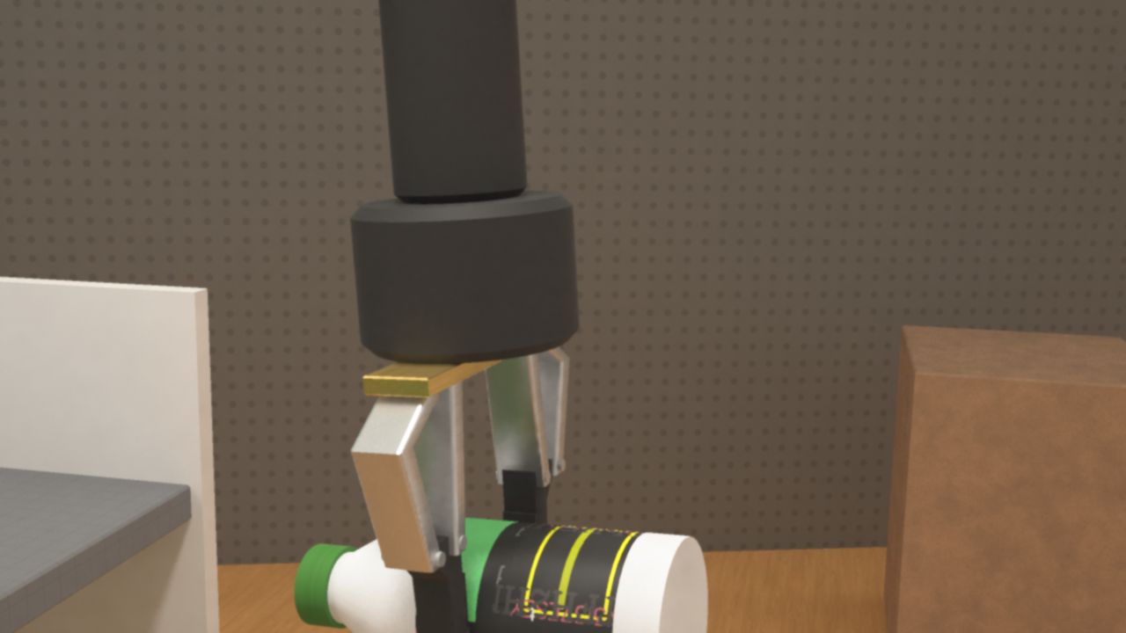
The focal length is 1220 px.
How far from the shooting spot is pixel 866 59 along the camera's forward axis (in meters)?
2.956

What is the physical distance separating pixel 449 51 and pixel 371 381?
0.344ft

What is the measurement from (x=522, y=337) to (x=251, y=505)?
2.738 meters

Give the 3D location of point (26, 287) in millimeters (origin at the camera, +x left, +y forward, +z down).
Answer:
(437, 990, -24)

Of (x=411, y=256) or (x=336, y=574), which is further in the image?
(x=336, y=574)

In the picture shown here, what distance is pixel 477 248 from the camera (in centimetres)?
37.3

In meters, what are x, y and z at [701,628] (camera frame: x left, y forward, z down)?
(-0.048, 0.423, 0.109)

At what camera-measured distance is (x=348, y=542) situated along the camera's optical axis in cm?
302.1

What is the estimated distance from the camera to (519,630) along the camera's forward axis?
39.4 cm

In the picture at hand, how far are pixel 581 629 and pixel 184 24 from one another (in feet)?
8.652

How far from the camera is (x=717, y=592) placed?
9.442 feet

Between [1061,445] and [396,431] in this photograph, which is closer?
[396,431]

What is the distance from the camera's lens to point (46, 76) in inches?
108.01

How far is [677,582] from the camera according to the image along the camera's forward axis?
396 millimetres

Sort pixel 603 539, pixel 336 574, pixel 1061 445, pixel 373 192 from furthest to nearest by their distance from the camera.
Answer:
pixel 373 192 > pixel 1061 445 > pixel 336 574 > pixel 603 539

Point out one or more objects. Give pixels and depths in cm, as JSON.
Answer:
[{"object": "bottle", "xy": [522, 583], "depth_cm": 39.8}]

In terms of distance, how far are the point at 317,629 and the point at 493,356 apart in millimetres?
2413

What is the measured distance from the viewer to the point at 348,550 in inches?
17.84
